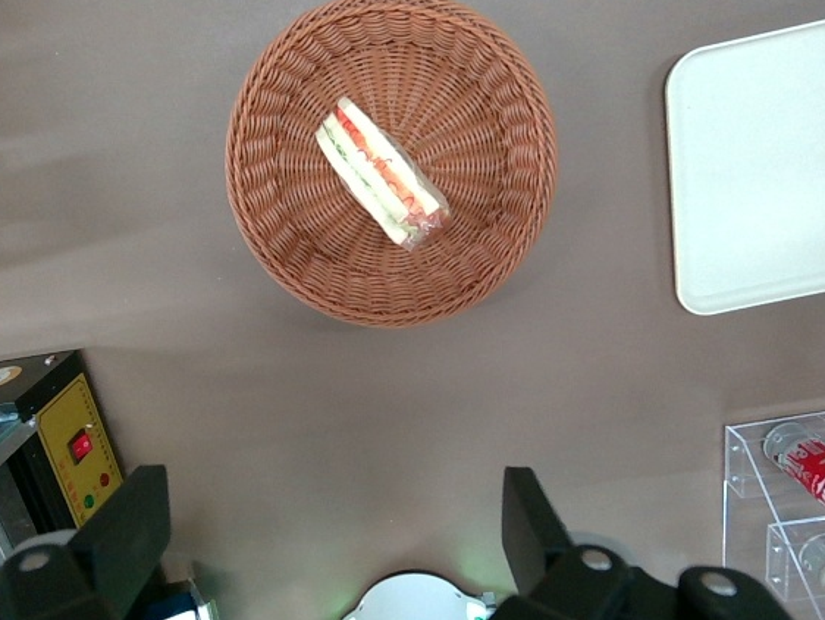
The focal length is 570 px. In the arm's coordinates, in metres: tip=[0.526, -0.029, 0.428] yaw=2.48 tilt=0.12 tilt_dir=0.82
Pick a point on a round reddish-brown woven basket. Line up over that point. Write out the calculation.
Round reddish-brown woven basket: pixel (278, 241)
Spot straight below the gripper: (372, 225)
Gap right in the picture ≈ -0.090 m
Gap up in the picture ≈ -0.012 m
Picture right, in the arm's axes = (cos(yaw), sin(yaw)) = (cos(2.48), sin(2.48)) = (-0.789, 0.614)
Picture up, in the arm's axes = (-sin(yaw), cos(yaw)) = (-0.614, -0.789)
Move = gap right × picture right + gap up × picture up = -0.090 × (-0.789, 0.614) + (-0.012) × (-0.614, -0.789) = (0.078, -0.046) m
New position = tip + move = (0.526, -0.029) + (0.078, -0.046) = (0.604, -0.075) m
Distance to move = √(0.078² + (-0.046)²) = 0.091 m
Already lined up (within 0.02 m)? 0.091 ≥ 0.02, so no
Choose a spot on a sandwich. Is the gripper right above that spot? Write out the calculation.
Sandwich: pixel (379, 172)
Spot straight below the gripper: (372, 225)
Gap right in the picture ≈ 0.008 m
Gap up in the picture ≈ 0.058 m
Picture right, in the arm's axes = (cos(yaw), sin(yaw)) = (cos(2.48), sin(2.48)) = (-0.789, 0.614)
Picture up, in the arm's axes = (-sin(yaw), cos(yaw)) = (-0.614, -0.789)
Move = gap right × picture right + gap up × picture up = 0.008 × (-0.789, 0.614) + 0.058 × (-0.614, -0.789) = (-0.042, -0.041) m
New position = tip + move = (0.526, -0.029) + (-0.042, -0.041) = (0.484, -0.070) m
Distance to move = √((-0.042)² + (-0.041)²) = 0.059 m
Lined up (within 0.02 m)? 0.059 ≥ 0.02, so no
